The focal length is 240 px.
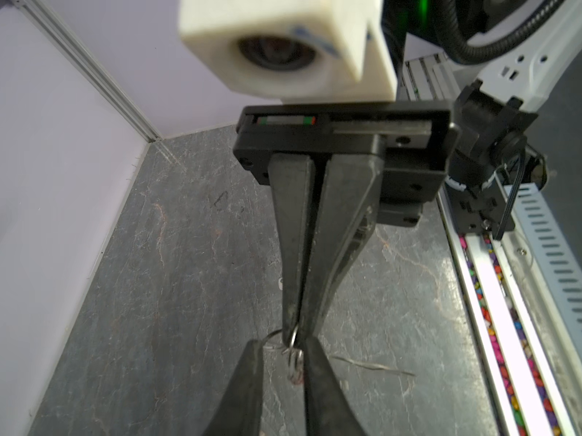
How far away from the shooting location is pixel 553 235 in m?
0.352

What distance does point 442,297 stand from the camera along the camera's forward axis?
0.349m

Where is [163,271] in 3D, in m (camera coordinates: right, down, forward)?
(-0.262, 0.103, 0.490)

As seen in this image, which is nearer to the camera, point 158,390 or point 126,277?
point 158,390

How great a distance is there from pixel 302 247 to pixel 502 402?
34.8cm

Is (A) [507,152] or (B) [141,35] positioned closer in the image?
(A) [507,152]

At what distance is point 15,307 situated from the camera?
430mm

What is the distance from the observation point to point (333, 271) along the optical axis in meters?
0.105

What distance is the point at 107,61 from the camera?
0.579 metres

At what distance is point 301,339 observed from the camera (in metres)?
0.104

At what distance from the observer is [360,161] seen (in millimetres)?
104

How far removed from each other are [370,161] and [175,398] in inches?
17.50

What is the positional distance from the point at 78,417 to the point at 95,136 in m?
0.568

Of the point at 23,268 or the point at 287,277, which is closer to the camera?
the point at 287,277

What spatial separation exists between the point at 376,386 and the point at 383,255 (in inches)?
6.58

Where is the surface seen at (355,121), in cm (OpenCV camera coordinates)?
(2.9, -4.1, 11.3)

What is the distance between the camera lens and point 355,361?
338mm
